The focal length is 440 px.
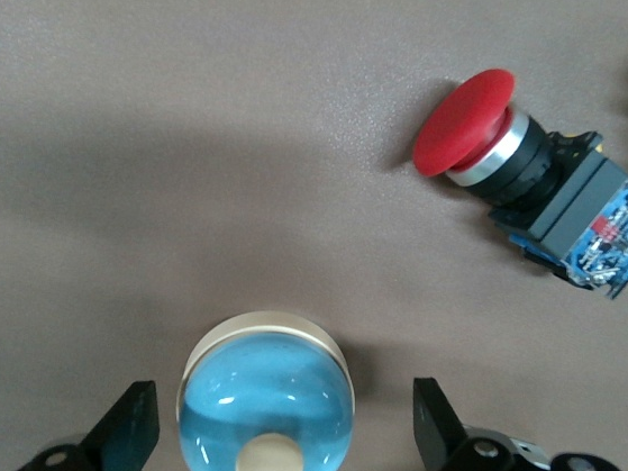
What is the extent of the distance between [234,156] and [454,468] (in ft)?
0.363

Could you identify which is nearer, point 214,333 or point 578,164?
point 578,164

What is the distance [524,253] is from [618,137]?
53 mm

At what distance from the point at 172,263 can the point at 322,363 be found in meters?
0.063

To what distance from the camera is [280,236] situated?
155mm

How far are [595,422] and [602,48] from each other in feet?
0.479

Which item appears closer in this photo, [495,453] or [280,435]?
[495,453]

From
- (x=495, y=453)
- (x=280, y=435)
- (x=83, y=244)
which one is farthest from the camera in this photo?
(x=83, y=244)

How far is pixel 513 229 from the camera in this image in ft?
0.459

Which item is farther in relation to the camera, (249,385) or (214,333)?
(214,333)

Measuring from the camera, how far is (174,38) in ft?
0.457

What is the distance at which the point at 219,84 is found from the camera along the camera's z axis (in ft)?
0.469

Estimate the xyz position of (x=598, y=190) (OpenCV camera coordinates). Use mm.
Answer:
(85, -14, 129)

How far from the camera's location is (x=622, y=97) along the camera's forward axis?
0.152 m

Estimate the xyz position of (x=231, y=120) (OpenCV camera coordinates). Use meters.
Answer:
(-0.028, -0.039, 0.146)

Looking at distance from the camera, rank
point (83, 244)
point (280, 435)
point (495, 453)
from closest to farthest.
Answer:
point (495, 453)
point (280, 435)
point (83, 244)

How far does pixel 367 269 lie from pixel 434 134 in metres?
0.053

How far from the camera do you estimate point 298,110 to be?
146 mm

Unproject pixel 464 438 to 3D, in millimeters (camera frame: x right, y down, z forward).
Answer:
(39, 53, 114)

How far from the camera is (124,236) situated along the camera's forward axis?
15.1 cm

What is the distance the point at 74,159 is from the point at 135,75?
0.035 m

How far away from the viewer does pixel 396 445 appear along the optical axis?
0.175 m

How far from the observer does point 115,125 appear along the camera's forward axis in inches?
5.64
